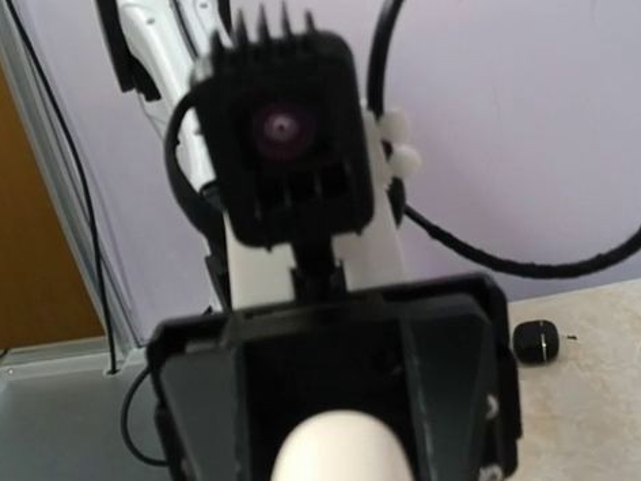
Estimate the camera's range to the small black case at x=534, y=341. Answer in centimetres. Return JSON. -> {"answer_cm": 64.3}
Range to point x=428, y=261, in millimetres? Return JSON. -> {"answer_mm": 792}
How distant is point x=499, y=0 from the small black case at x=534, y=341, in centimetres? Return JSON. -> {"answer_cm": 34.1}
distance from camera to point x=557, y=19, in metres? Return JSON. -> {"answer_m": 0.666}
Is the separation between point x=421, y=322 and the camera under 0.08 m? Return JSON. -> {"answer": false}
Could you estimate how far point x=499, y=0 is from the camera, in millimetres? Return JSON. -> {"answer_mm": 664}
